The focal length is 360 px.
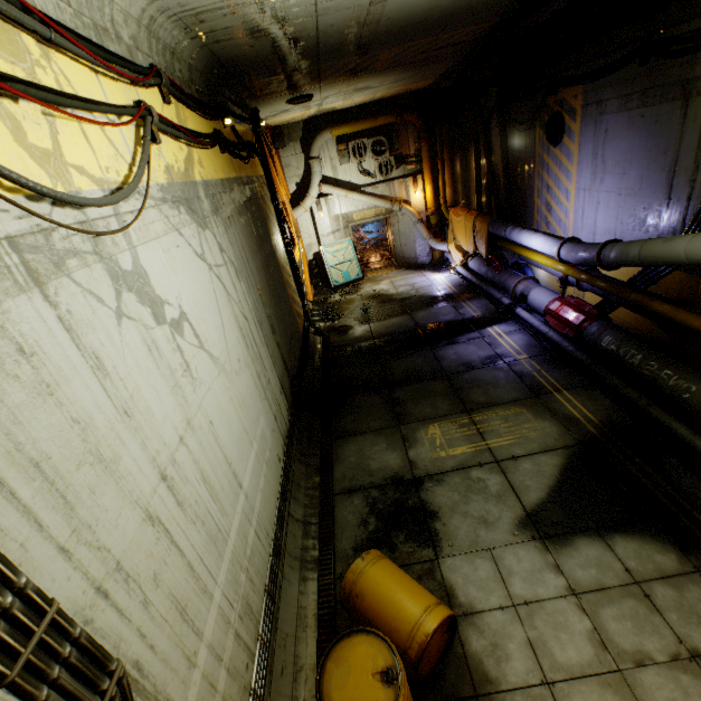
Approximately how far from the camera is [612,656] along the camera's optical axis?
12.5 ft

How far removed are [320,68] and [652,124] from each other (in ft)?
22.9

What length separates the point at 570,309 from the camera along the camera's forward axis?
898cm

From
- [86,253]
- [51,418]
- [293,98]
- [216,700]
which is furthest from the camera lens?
[293,98]

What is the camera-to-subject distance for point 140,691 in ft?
7.13

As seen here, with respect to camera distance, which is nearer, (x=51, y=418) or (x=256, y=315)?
(x=51, y=418)

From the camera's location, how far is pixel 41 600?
1689mm

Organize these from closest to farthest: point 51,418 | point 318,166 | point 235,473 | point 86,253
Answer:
point 51,418 < point 86,253 < point 235,473 < point 318,166

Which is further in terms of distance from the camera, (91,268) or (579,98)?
(579,98)

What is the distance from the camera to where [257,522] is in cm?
450

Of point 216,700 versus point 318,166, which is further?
point 318,166

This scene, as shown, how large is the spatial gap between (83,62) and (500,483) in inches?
286

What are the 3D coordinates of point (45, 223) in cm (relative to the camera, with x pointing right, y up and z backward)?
(-191, 80, -225)

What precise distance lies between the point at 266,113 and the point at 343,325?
7550 millimetres

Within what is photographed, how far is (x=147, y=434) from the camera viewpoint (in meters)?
2.77

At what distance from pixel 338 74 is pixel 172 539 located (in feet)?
34.9

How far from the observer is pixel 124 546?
2305 mm

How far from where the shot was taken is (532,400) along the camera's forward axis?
7.54 m

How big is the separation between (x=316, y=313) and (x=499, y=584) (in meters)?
11.4

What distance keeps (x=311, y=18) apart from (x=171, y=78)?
2.33 metres

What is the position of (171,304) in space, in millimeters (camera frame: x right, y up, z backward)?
(-1783, 457, -3574)

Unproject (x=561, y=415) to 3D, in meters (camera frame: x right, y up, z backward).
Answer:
(4.15, -1.27, -7.01)

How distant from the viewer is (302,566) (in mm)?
5330
